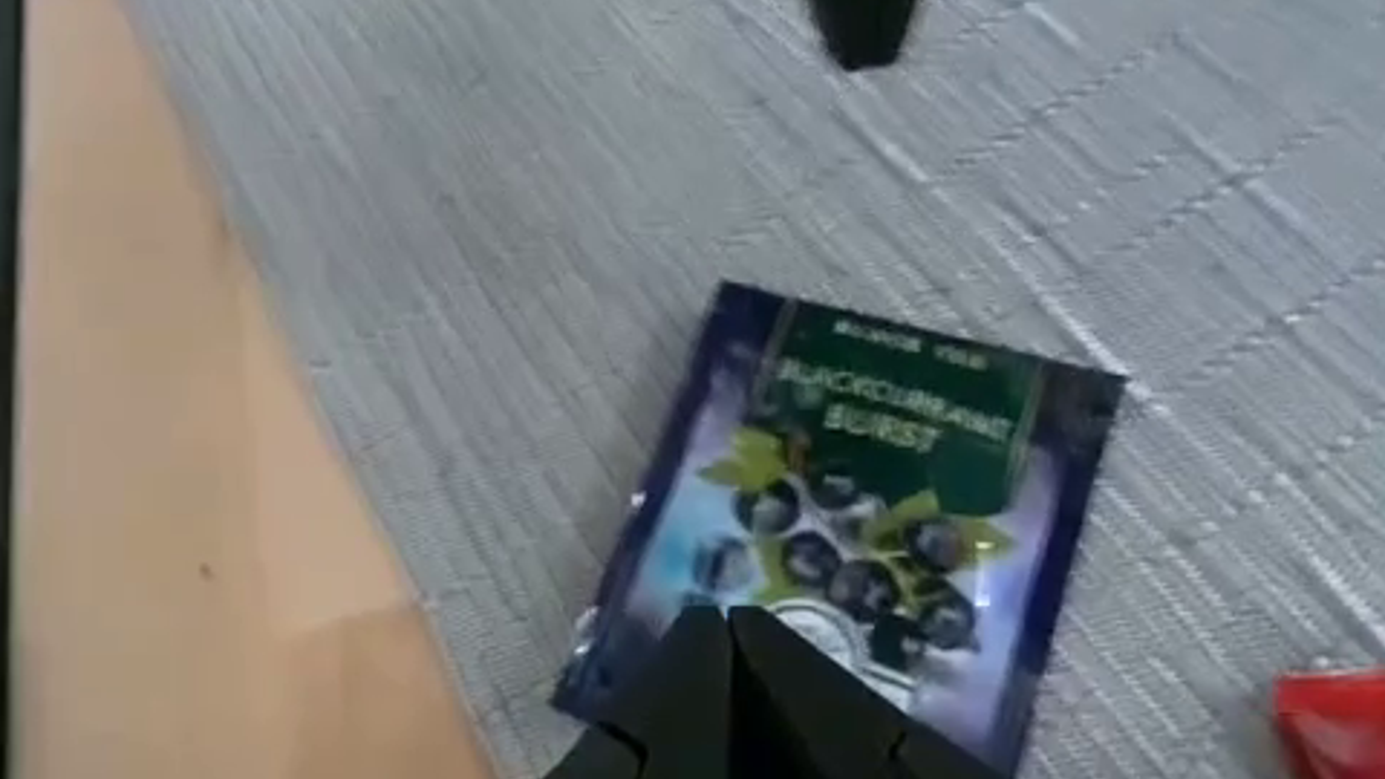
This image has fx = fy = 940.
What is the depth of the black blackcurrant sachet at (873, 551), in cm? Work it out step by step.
Actual span ≈ 6.5 cm
Edge pixels: (640, 488), (1060, 603)
Span in the image = √((1060 − 640)² + (603 − 488)²) = 435 px
Depth = focal length × actual span / span in the image = 940 × 6.5 / 435 = 14.0 cm
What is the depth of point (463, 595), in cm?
15.4
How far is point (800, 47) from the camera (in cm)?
18.6
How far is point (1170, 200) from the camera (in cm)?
15.6
